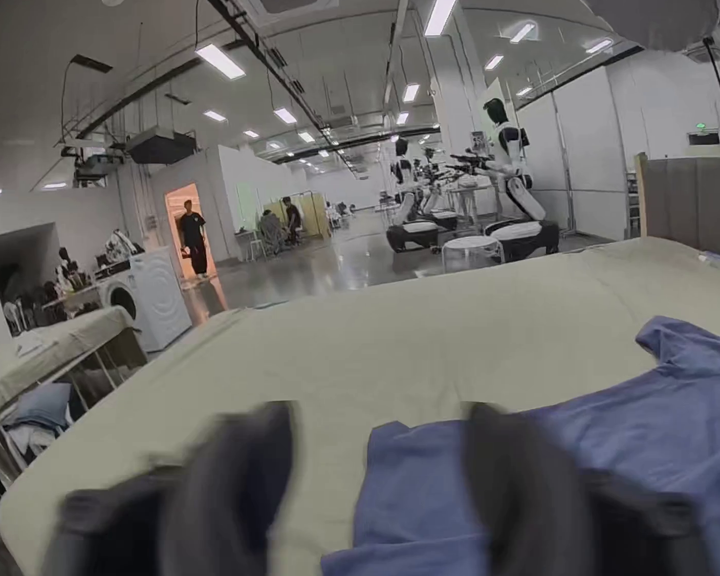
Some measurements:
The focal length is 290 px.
- the surface at (x=182, y=167) range from camera (m): 6.33
- the surface at (x=408, y=211) or the surface at (x=219, y=253) in front: surface at (x=408, y=211)
- the surface at (x=284, y=50) distance from lens (m): 5.50
